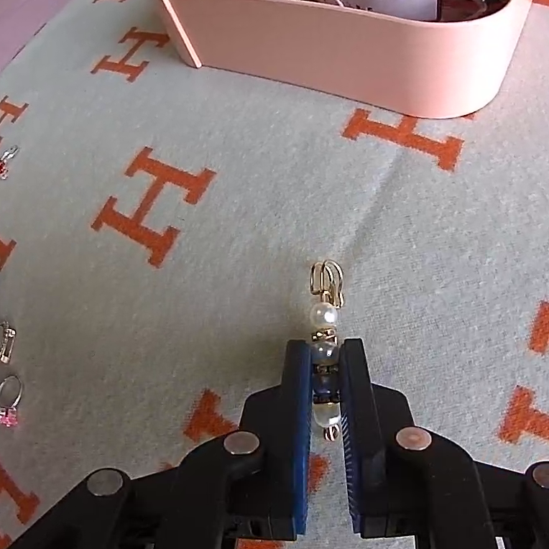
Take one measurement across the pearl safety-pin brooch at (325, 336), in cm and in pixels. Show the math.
Physical size ≈ 5.6 cm
Edge pixels: (324, 437), (326, 259)
Apparent size = √((326 - 324)² + (437 - 259)²) = 178 px
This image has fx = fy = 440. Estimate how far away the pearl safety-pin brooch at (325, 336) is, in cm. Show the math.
Distance = focal length · physical size / apparent size = 440 · 5.6 / 178 = 13.8 cm
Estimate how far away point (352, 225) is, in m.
0.152
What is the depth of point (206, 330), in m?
0.144
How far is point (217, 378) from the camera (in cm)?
13.6
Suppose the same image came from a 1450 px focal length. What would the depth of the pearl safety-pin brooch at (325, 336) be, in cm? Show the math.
Distance = focal length · physical size / apparent size = 1450 · 5.6 / 178 = 45.6 cm
